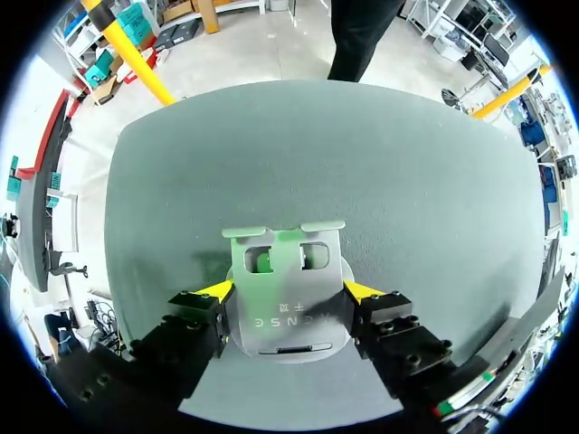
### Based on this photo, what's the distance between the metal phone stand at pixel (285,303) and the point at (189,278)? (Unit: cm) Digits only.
10.2

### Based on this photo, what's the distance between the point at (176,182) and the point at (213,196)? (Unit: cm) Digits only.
4.3

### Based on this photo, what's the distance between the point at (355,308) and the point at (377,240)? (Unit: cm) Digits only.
9.0

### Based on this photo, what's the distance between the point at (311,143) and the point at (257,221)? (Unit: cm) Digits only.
8.3

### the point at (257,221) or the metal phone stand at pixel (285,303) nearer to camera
metal phone stand at pixel (285,303)

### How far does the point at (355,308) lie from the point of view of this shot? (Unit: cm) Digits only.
8.0

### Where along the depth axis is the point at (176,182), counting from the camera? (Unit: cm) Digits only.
15.4

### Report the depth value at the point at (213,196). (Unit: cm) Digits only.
15.4

